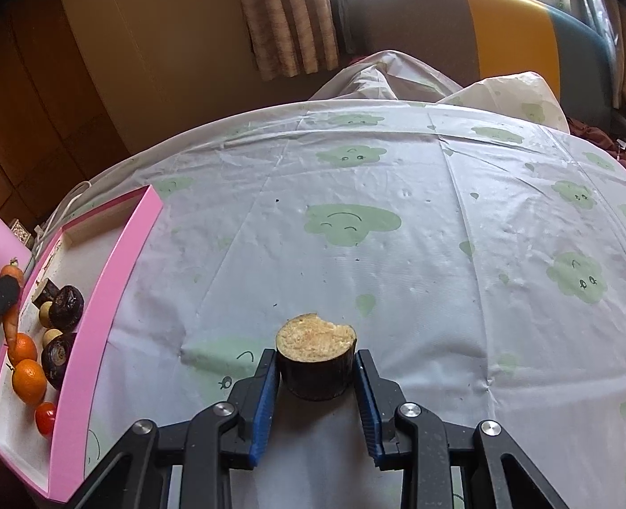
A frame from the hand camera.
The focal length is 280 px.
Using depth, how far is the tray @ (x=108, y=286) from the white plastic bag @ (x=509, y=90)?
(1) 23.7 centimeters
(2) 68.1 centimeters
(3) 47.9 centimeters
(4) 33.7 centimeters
2

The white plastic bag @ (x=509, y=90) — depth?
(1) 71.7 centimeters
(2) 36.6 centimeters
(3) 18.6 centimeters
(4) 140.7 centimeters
2

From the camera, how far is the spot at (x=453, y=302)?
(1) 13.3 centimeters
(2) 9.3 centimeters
1

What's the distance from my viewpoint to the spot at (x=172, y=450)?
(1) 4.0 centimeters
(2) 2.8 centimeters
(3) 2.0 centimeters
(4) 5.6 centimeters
4

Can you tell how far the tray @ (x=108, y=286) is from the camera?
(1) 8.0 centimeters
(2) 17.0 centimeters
2

